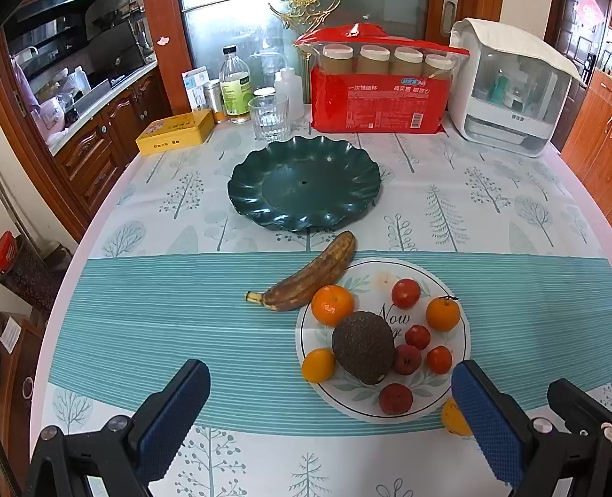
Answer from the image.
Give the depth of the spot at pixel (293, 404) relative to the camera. roughly 263 millimetres
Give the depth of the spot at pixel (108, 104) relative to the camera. roughly 1232 millimetres
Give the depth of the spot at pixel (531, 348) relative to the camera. roughly 266 millimetres
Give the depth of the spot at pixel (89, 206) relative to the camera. roughly 1171 millimetres
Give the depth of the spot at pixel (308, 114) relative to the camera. roughly 658 millimetres
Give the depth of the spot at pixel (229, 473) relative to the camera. roughly 217 millimetres
